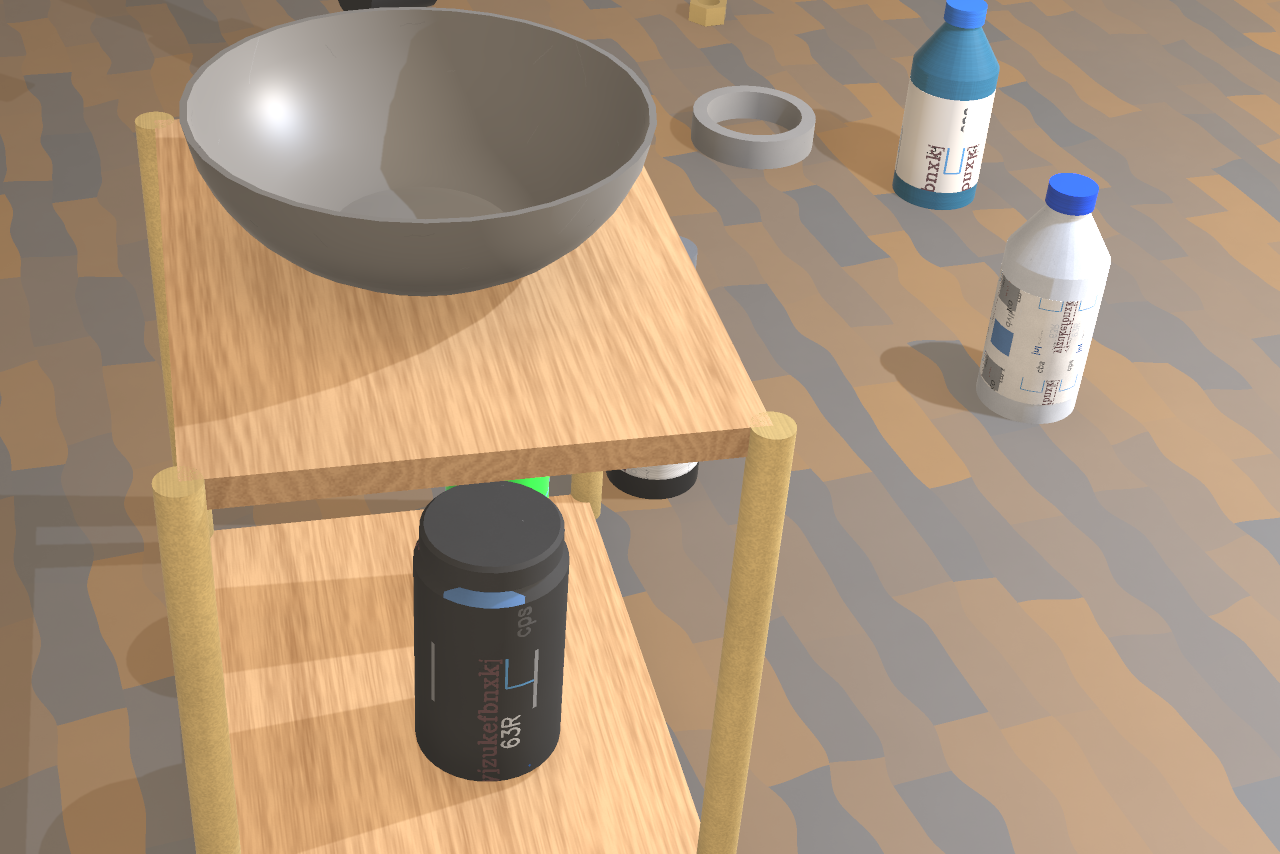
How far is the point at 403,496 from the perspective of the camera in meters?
1.069

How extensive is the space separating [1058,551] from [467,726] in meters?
0.399

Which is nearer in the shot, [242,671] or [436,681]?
[436,681]

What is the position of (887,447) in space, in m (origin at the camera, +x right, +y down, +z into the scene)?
(0.155, 0.013, 1.138)

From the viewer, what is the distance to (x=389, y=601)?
38.34 inches

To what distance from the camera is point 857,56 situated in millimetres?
1604

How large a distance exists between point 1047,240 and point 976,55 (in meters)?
0.270

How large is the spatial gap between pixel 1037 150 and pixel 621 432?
891mm

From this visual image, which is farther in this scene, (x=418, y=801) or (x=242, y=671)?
(x=242, y=671)

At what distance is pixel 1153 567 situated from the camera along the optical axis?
1.060 metres

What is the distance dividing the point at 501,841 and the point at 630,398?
0.257m

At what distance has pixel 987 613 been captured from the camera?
3.341ft

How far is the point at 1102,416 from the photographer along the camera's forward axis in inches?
46.49

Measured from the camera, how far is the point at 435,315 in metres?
0.740

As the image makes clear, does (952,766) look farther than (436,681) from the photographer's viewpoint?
Yes

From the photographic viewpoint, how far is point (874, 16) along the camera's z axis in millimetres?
1677

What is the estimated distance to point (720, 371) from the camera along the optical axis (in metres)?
0.721

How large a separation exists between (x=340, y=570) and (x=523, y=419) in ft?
1.106

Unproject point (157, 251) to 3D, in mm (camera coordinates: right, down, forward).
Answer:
(-237, -86, 892)

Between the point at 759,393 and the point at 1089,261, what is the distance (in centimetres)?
22.3

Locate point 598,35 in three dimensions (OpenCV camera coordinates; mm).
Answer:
(-37, -345, 1605)
